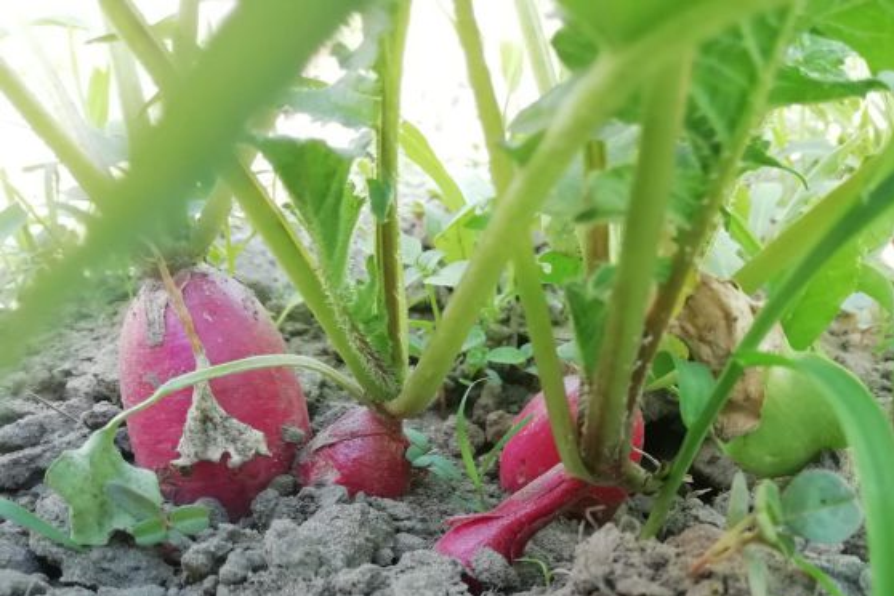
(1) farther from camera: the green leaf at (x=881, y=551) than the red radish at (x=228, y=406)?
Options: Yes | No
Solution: No
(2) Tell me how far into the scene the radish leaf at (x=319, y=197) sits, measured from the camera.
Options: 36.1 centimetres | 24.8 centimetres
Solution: 24.8 centimetres
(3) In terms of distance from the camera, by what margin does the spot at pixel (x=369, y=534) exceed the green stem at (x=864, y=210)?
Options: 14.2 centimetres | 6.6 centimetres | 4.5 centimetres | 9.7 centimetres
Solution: 6.6 centimetres
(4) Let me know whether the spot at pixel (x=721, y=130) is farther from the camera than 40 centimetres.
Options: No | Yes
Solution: No
